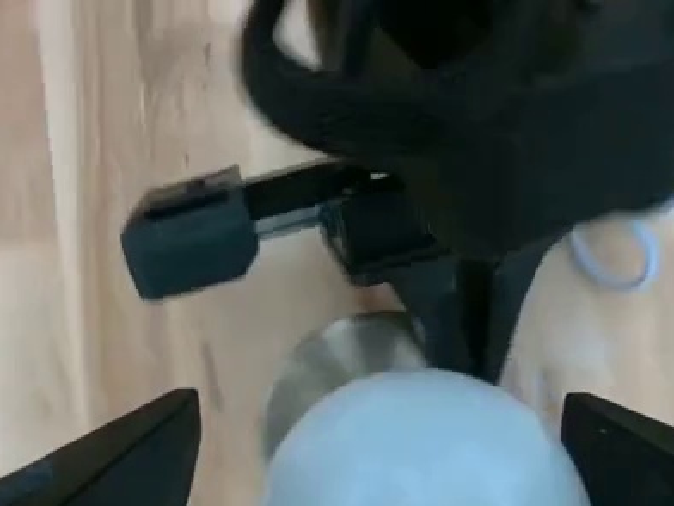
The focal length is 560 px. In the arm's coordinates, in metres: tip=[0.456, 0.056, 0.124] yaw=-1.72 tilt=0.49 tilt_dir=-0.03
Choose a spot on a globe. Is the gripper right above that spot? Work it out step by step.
Globe: pixel (423, 491)
Spot straight below the gripper: (388, 408)
Error right in the image ≈ 0.005 m
Error up in the image ≈ -0.011 m
Image right, in the arm's axes = (cos(yaw), sin(yaw)) = (cos(-1.72), sin(-1.72)) = (-0.149, -0.989)
Image up, in the arm's axes = (-sin(yaw), cos(yaw)) = (0.989, -0.149)
Move = error right * image right + error up * image up = 0.005 * (-0.149, -0.989) + (-0.011) * (0.989, -0.149) = (-0.012, -0.003) m
New position = tip + move = (0.456, 0.056) + (-0.012, -0.003) = (0.444, 0.053) m
Length of the move = sqrt((-0.012)^2 + (-0.003)^2) = 0.012 m
Lined up (within 0.02 m)? 0.012 < 0.02, so yes
